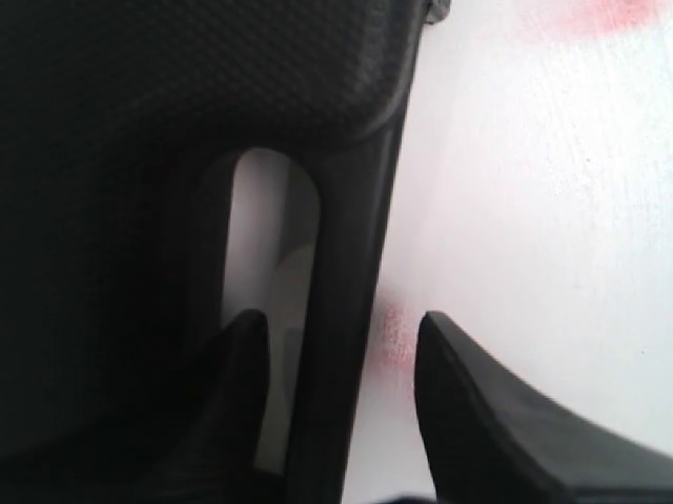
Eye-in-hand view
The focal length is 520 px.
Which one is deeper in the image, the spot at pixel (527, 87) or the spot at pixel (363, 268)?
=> the spot at pixel (527, 87)
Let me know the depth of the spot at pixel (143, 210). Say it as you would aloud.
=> nine centimetres
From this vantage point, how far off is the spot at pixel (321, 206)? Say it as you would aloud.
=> ten centimetres
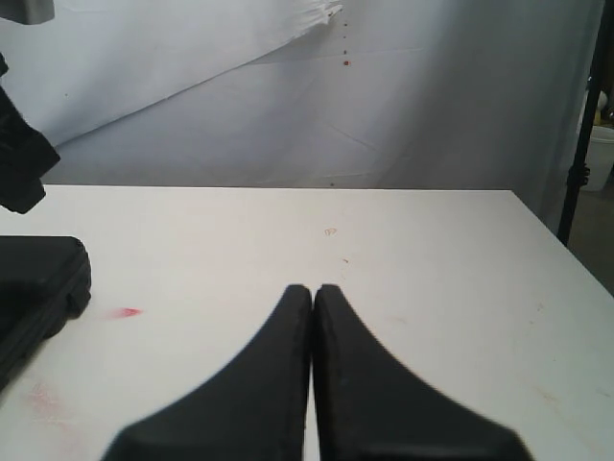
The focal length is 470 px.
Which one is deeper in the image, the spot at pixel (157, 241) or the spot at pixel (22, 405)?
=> the spot at pixel (157, 241)
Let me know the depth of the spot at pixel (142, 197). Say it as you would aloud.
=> sixty-seven centimetres
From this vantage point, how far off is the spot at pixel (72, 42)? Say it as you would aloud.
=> eighty-eight centimetres
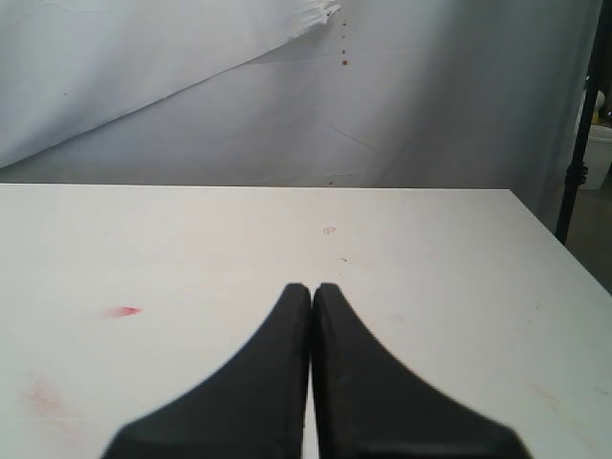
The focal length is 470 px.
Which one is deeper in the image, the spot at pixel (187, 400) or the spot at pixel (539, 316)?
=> the spot at pixel (539, 316)
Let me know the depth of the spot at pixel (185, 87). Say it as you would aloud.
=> ninety-two centimetres
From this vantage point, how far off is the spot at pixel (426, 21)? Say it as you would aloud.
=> eighty-nine centimetres
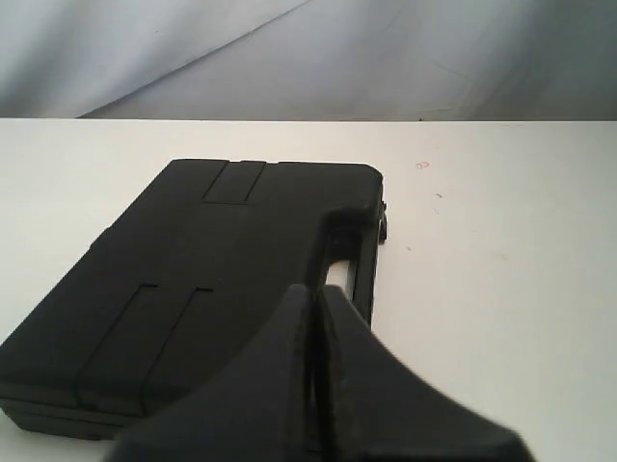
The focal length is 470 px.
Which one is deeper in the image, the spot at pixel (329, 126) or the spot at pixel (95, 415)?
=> the spot at pixel (329, 126)
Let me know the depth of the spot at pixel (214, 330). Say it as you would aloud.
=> twenty-eight centimetres
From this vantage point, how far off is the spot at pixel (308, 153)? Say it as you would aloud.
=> sixty-one centimetres
